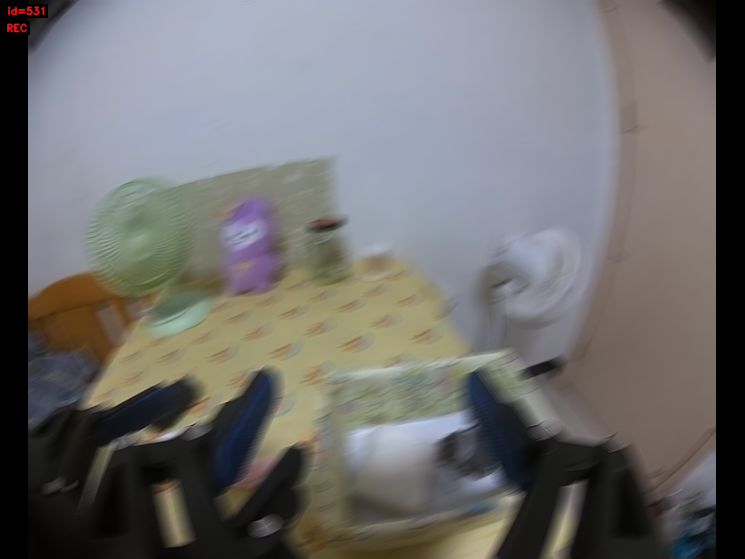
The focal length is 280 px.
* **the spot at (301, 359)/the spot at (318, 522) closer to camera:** the spot at (318, 522)
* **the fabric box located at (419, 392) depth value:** 264 mm
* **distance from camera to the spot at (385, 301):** 555 mm
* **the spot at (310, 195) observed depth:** 656 mm
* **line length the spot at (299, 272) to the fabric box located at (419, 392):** 510 mm
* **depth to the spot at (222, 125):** 528 mm
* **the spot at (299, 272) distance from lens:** 698 mm
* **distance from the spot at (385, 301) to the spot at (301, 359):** 213 mm
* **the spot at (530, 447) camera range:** 61 mm
